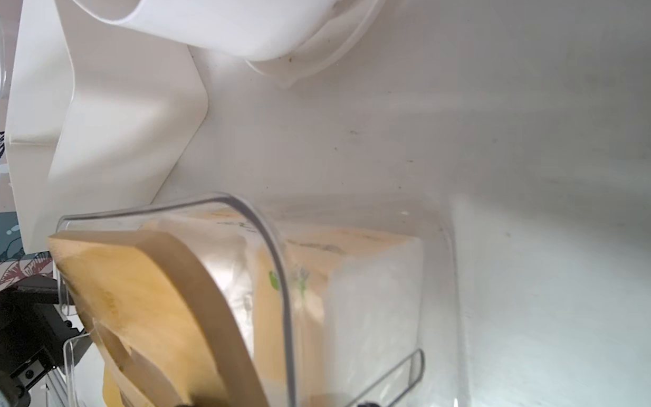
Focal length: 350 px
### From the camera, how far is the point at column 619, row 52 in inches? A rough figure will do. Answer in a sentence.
It's roughly 5in from the lens.

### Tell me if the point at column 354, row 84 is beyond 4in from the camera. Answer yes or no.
Yes.

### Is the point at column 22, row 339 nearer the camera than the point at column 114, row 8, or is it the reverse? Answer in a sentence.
The closer one is the point at column 114, row 8.

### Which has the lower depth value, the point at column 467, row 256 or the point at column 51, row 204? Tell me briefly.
the point at column 467, row 256

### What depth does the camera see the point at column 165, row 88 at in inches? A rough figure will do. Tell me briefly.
Estimated at 9in.

